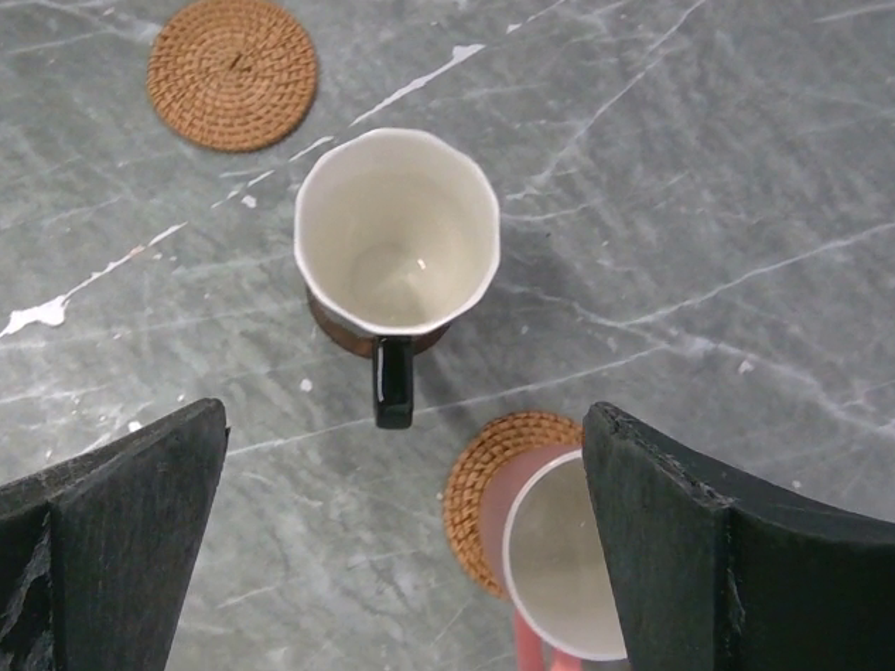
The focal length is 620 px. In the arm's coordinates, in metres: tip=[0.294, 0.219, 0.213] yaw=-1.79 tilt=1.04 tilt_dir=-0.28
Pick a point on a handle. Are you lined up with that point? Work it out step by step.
Handle: pixel (392, 347)
Going straight down, the gripper lands at: (388, 424)
Error right in the image ≈ 0.001 m
Error up in the image ≈ 0.030 m
Image right, in the arm's axes = (cos(yaw), sin(yaw)) = (cos(-1.79), sin(-1.79)) = (-0.217, -0.976)
Image up, in the arm's axes = (-sin(yaw), cos(yaw)) = (0.976, -0.217)
Move = error right × image right + error up × image up = 0.001 × (-0.217, -0.976) + 0.030 × (0.976, -0.217) = (0.029, -0.007) m
Target = tip + move = (0.294, 0.219) + (0.029, -0.007) = (0.323, 0.212) m
Distance to move = √(0.029² + (-0.007)²) = 0.030 m
Lined up (within 0.02 m)? 0.030 ≥ 0.02, so no
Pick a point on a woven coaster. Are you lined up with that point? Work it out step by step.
Woven coaster: pixel (229, 84)
Going straight down, the gripper lands at: (388, 424)
Error right in the image ≈ -0.094 m
Error up in the image ≈ 0.199 m
Image right, in the arm's axes = (cos(yaw), sin(yaw)) = (cos(-1.79), sin(-1.79)) = (-0.217, -0.976)
Image up, in the arm's axes = (-sin(yaw), cos(yaw)) = (0.976, -0.217)
Move = error right × image right + error up × image up = -0.094 × (-0.217, -0.976) + 0.199 × (0.976, -0.217) = (0.215, 0.049) m
Target = tip + move = (0.294, 0.219) + (0.215, 0.049) = (0.509, 0.268) m
Distance to move = √(0.215² + 0.049²) = 0.221 m
Lined up (within 0.02 m)? 0.221 ≥ 0.02, so no
